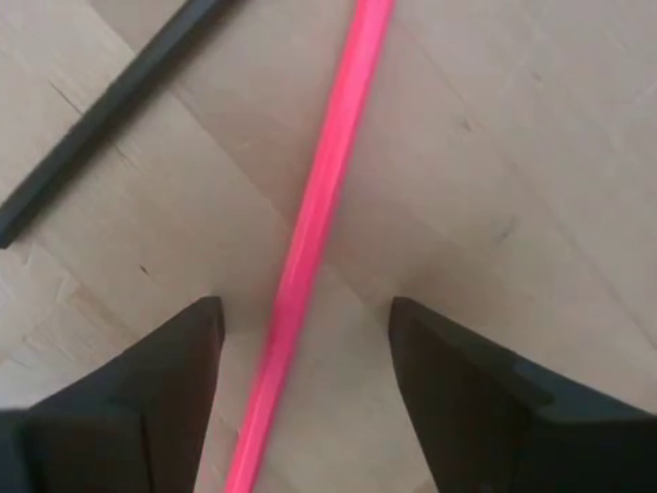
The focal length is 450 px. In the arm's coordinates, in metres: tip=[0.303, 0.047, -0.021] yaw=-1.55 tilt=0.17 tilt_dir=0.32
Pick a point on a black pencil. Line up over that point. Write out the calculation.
Black pencil: pixel (95, 115)
Going straight down, the gripper lands at: (314, 320)
Error right in the picture ≈ -0.046 m
Error up in the picture ≈ 0.047 m
Picture right, in the arm's axes = (cos(yaw), sin(yaw)) = (cos(-1.55), sin(-1.55)) = (0.021, -1.000)
Picture up, in the arm's axes = (-sin(yaw), cos(yaw)) = (1.000, 0.021)
Move = error right * picture right + error up * picture up = -0.046 * (0.021, -1.000) + 0.047 * (1.000, 0.021) = (0.046, 0.047) m
Goal = tip + move = (0.303, 0.047) + (0.046, 0.047) = (0.349, 0.094) m
Distance to move = sqrt(0.046^2 + 0.047^2) = 0.066 m
Lined up before the move (within 0.02 m)? 0.066 >= 0.02, so no
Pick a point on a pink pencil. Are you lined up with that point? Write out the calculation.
Pink pencil: pixel (315, 226)
Going straight down, the gripper lands at: (314, 320)
Error right in the picture ≈ 0.000 m
Error up in the picture ≈ 0.025 m
Picture right, in the arm's axes = (cos(yaw), sin(yaw)) = (cos(-1.55), sin(-1.55)) = (0.021, -1.000)
Picture up, in the arm's axes = (-sin(yaw), cos(yaw)) = (1.000, 0.021)
Move = error right * picture right + error up * picture up = 0.000 * (0.021, -1.000) + 0.025 * (1.000, 0.021) = (0.025, 0.001) m
Goal = tip + move = (0.303, 0.047) + (0.025, 0.001) = (0.328, 0.048) m
Distance to move = sqrt(0.025^2 + 0.001^2) = 0.025 m
Lined up (within 0.02 m)? 0.025 >= 0.02, so no
